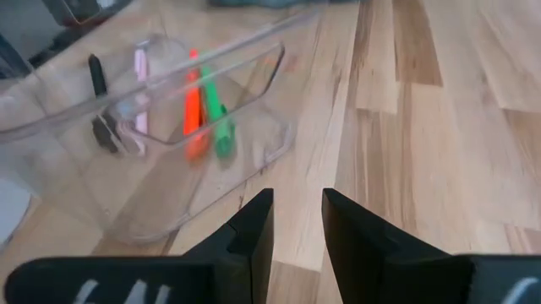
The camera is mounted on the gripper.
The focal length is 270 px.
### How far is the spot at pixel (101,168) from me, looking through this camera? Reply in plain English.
The camera is 20.5 cm from the spot at pixel (101,168).

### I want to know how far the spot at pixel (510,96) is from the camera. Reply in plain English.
The depth is 25.0 cm.

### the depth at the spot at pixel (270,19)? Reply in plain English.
Around 35.5 cm.

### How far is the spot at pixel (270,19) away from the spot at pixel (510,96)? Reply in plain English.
Around 27.4 cm.

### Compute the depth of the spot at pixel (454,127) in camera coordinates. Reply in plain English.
Around 22.7 cm.

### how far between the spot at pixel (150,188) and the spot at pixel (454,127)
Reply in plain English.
The distance is about 24.3 cm.

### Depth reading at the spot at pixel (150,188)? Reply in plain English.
Close to 19.2 cm.

